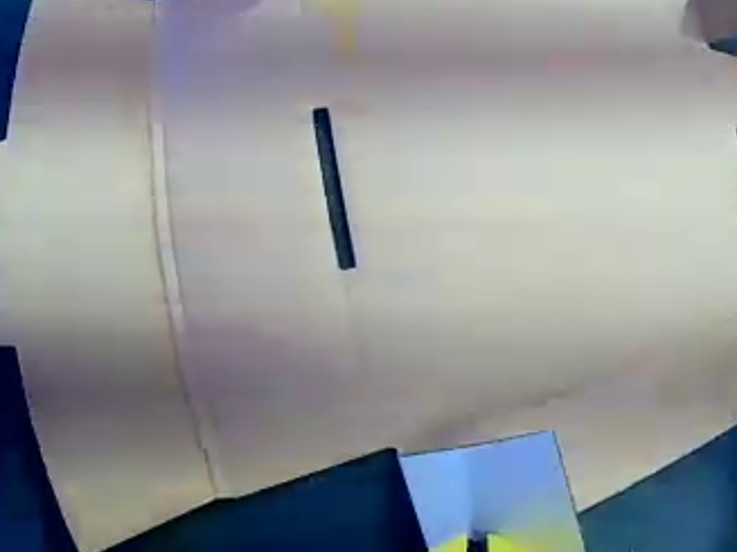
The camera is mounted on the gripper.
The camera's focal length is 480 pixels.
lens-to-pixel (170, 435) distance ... 10.2 cm.
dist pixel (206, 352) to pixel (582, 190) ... 11.8 cm.
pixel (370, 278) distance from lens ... 11.8 cm.
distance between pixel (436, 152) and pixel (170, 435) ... 9.9 cm.
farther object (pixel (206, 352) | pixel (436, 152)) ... Pixel (436, 152).
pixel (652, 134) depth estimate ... 15.1 cm.
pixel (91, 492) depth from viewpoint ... 9.5 cm.
